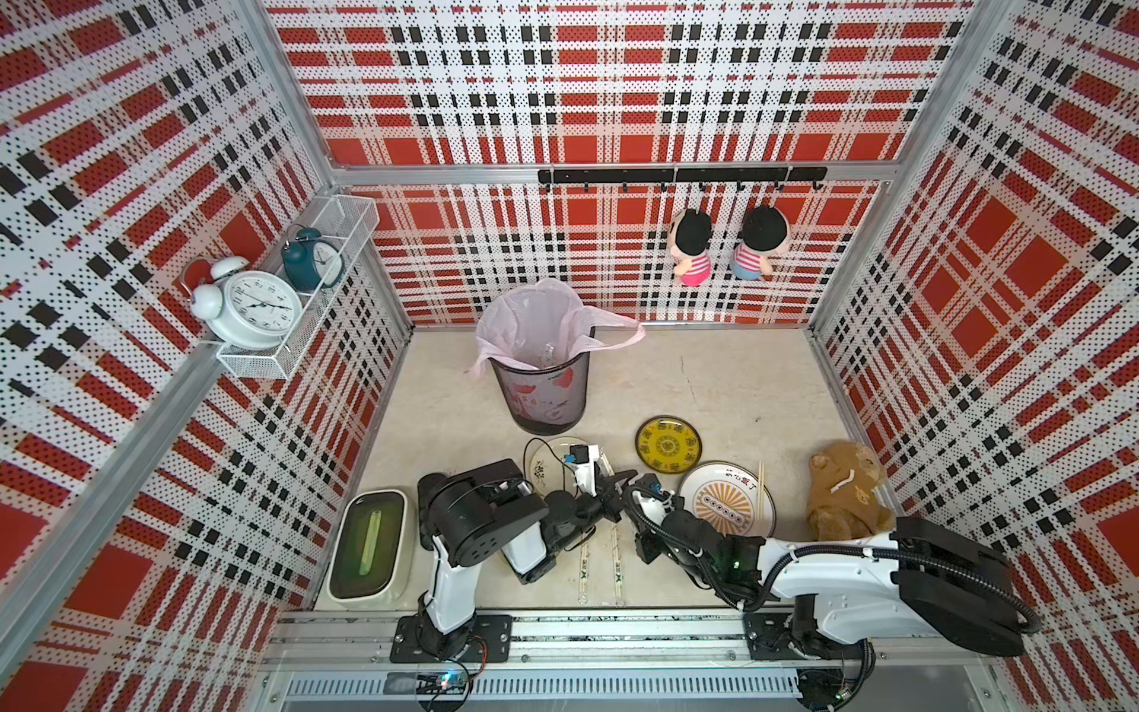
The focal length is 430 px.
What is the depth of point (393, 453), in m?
0.99
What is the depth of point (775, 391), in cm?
109.8
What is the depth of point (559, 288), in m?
0.92
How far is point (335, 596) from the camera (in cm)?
73.8
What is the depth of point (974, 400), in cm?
76.6
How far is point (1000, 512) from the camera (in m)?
0.72
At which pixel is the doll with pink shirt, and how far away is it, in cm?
(691, 232), 96.2 cm
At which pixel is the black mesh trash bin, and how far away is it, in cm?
(543, 401), 89.1 cm
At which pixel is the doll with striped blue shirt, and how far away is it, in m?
(766, 234), 0.939 m
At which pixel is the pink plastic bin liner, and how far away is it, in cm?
(546, 324), 98.7 cm
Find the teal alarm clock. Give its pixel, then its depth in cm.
(311, 263), 72.2 cm
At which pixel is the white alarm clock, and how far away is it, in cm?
(253, 310), 63.8 cm
